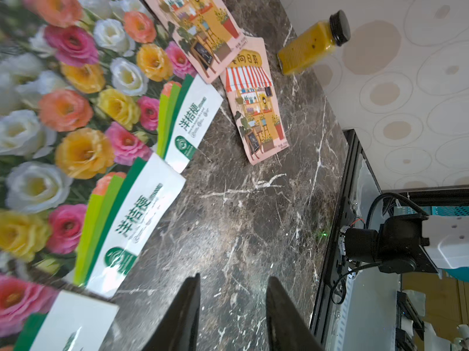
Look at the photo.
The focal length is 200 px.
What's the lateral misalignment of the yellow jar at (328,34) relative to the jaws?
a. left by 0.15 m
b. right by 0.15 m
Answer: b
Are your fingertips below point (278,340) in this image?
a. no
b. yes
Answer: a
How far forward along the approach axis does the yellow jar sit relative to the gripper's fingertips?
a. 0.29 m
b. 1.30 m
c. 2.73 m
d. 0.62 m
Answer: a
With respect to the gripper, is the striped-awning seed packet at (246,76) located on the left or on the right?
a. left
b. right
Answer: b
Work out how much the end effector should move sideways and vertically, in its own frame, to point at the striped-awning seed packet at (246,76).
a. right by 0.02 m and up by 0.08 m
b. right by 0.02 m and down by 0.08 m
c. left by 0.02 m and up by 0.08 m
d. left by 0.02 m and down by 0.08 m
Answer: a
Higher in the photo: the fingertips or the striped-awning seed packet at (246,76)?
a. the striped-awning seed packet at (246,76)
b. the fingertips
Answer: a
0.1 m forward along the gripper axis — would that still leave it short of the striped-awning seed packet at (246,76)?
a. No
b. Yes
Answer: b
